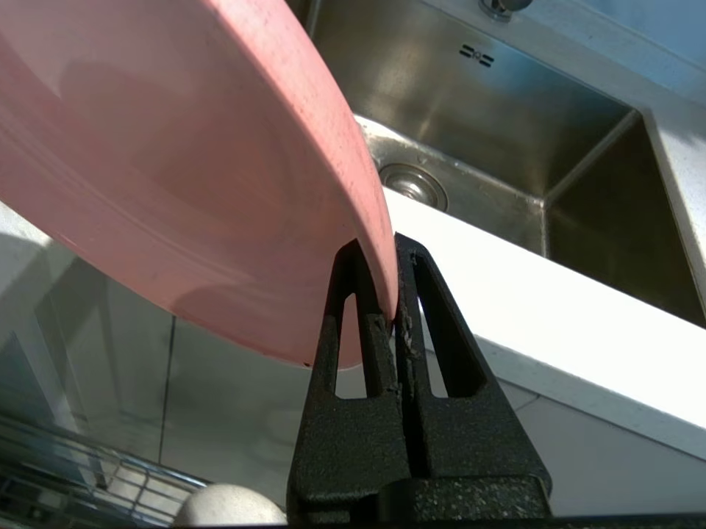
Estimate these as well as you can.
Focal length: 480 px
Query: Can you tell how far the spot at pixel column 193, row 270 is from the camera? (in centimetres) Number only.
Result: 19.9
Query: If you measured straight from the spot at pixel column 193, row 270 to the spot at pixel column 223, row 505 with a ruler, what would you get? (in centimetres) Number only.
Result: 32.6
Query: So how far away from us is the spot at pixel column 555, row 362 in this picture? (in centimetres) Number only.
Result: 33.3
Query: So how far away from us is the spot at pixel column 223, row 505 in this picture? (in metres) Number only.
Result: 0.434
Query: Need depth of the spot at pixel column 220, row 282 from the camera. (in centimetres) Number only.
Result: 19.7
